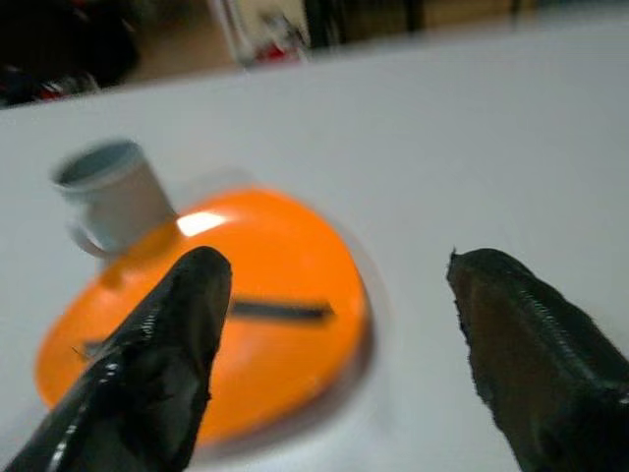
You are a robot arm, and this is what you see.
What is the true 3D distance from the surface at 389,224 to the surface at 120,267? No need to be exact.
Approximately 9 inches.
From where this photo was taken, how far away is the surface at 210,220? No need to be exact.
Approximately 14 inches.
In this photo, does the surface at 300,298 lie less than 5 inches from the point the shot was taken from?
Nope.
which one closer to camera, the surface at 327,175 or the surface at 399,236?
The surface at 399,236.
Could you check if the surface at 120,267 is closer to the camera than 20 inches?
Yep.
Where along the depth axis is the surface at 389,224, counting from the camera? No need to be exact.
Approximately 12 inches.
